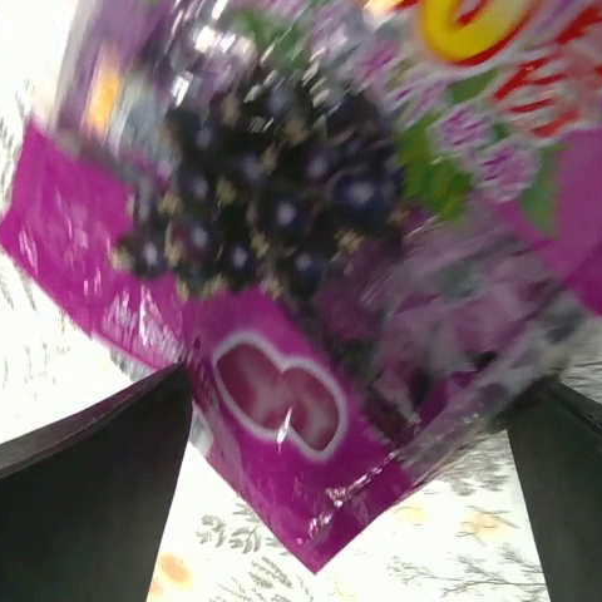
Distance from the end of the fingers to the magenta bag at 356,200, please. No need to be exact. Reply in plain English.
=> Measured from the fingertips, the magenta bag at 356,200 is 6 centimeters away.
